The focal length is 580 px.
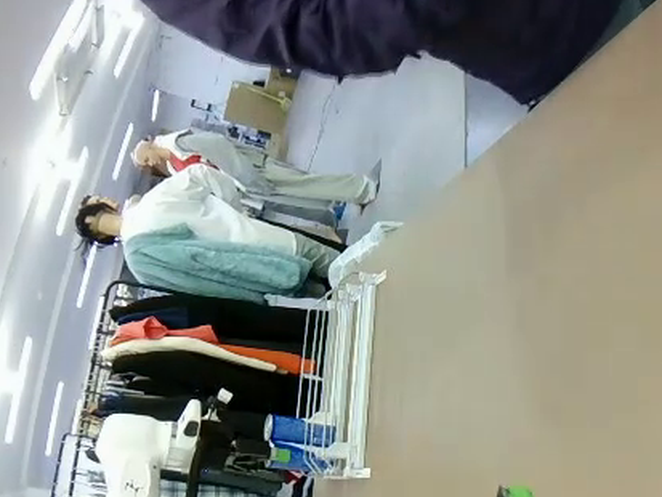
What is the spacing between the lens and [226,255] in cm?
186.4

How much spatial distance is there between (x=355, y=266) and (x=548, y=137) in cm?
69.3

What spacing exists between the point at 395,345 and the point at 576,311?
475 millimetres

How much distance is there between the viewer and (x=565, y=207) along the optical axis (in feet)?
2.042

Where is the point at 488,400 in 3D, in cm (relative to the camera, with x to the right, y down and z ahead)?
(19.6, 18.7, 68.7)

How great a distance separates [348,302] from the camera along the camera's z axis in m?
1.280

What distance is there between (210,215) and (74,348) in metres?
3.515

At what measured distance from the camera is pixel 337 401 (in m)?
1.186

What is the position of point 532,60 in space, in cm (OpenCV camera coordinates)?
(26.5, -25.7, 71.8)

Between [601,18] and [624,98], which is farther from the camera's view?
[601,18]

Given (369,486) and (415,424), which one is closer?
(415,424)

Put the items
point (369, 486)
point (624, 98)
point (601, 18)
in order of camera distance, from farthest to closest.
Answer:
point (369, 486) > point (601, 18) > point (624, 98)

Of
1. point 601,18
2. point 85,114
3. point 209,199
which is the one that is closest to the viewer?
point 601,18

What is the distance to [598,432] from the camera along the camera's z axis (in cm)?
48.9

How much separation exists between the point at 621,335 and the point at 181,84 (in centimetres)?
554.8

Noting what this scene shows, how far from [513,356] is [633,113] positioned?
0.313 meters

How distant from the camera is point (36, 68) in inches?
130.88

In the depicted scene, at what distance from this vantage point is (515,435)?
2.020 ft

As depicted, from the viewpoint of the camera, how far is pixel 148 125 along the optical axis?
5534 mm

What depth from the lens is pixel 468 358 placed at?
2.487 feet

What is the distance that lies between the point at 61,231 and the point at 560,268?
4257 millimetres

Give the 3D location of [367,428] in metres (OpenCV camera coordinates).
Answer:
(0.067, 0.334, 1.039)

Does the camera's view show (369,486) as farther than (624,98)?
Yes
